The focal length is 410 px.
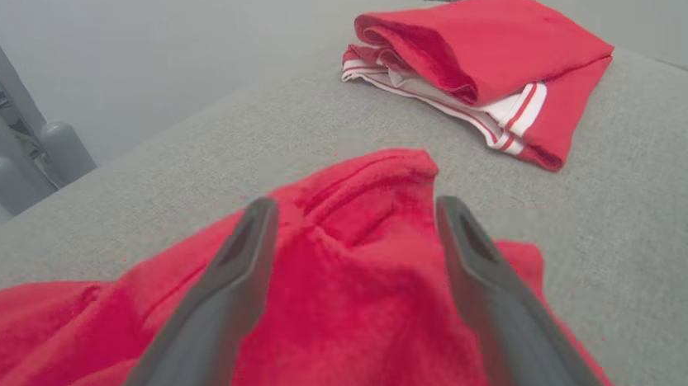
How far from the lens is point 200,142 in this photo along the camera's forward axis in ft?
0.958

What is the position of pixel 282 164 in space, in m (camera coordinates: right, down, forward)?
(-0.040, -0.019, 0.271)

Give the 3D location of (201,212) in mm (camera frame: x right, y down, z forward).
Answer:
(-82, 11, 239)

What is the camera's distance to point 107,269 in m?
0.207

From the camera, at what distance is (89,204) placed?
0.243 meters

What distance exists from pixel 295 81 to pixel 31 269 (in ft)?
0.757

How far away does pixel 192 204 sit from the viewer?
243 millimetres

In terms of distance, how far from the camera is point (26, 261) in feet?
0.687

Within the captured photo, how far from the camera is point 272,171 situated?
266 millimetres

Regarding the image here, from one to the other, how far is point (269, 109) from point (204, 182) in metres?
0.094

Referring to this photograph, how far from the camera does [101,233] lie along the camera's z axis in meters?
0.225

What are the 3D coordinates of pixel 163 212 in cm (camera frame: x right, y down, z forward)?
(-10.4, 1.1, 23.8)

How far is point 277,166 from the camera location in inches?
10.62

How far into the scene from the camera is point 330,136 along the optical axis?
289mm
